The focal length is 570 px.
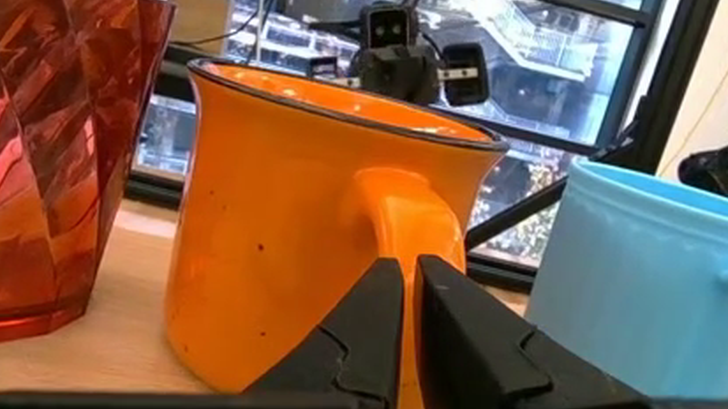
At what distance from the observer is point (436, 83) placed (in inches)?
21.72

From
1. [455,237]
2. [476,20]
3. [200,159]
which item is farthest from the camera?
[476,20]

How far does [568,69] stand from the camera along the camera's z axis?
11.029 feet

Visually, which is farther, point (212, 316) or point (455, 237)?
point (212, 316)

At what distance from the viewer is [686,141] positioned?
2.98 metres

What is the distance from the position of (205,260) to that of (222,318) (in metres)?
0.02

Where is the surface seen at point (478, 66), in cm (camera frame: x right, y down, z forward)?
(12.2, -14.8, 60.4)

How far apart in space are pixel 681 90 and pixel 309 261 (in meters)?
0.65

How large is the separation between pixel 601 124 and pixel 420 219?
362.5 cm

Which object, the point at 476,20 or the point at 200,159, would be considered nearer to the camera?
the point at 200,159

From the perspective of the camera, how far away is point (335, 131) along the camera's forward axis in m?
0.14

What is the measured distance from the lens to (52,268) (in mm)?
179

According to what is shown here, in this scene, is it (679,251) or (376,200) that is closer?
(376,200)

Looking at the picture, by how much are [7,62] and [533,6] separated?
137.54 inches

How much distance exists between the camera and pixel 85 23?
154 mm

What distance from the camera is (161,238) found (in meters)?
0.28

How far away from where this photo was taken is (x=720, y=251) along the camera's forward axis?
177 millimetres

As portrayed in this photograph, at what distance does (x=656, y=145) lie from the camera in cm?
68.0

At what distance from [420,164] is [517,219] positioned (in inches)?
25.13

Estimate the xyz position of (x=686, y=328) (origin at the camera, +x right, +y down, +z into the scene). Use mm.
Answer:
(104, 40, 186)

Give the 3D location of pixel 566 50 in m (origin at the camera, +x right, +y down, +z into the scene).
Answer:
(1.192, -0.911, 3.338)

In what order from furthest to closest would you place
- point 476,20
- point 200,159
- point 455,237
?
point 476,20 > point 200,159 > point 455,237
